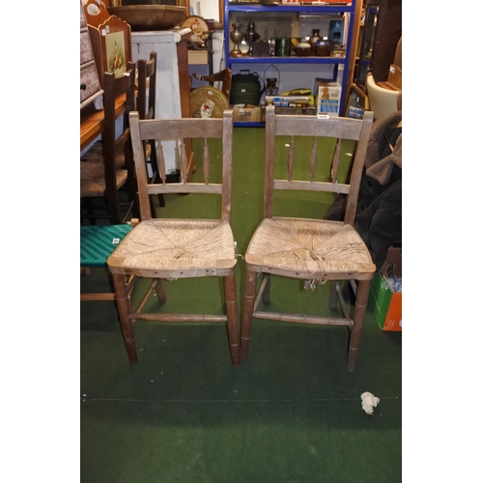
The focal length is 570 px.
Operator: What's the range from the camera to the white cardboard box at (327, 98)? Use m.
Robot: Depth: 3.699 metres.
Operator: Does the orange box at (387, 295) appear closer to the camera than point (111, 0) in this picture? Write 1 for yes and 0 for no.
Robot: 1
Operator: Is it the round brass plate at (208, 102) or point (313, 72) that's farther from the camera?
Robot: That's point (313, 72).
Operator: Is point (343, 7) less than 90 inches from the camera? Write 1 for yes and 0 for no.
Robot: 0
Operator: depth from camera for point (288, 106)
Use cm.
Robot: 373.1 centimetres, roughly.
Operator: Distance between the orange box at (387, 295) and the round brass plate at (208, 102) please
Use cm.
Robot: I get 173.8 centimetres.
